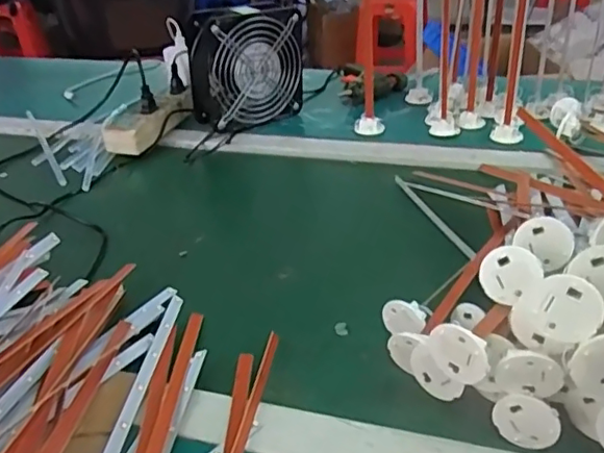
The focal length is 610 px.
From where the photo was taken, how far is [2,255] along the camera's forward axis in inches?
19.48

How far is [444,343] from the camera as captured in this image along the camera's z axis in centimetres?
36.3

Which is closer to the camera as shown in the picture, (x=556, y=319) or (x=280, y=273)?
(x=556, y=319)

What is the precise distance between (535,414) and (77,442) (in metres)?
0.28

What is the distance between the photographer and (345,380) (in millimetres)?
447

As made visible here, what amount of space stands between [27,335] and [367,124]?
0.52m

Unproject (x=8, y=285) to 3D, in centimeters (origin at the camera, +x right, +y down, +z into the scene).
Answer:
(-22.1, 4.5, 46.1)

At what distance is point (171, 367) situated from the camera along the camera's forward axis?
1.457 feet

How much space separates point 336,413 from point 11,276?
0.873 ft

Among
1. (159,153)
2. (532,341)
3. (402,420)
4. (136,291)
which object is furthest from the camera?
(159,153)

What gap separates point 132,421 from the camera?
1.291 feet

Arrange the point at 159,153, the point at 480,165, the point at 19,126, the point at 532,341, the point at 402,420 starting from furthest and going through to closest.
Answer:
the point at 19,126, the point at 159,153, the point at 480,165, the point at 402,420, the point at 532,341

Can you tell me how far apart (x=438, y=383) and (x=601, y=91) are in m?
0.63

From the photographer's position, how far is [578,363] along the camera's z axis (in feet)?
1.07

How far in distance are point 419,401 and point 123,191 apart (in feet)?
1.55

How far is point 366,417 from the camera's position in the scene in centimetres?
41.1

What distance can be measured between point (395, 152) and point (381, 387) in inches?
15.25

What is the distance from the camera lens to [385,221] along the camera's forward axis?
0.66m

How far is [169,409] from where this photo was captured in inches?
15.80

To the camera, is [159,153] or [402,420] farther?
[159,153]

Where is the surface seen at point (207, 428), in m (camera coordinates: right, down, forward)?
(-0.063, 0.134, 0.405)

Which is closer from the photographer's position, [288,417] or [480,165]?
[288,417]

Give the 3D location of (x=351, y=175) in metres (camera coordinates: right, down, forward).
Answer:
(0.061, -0.063, 0.744)
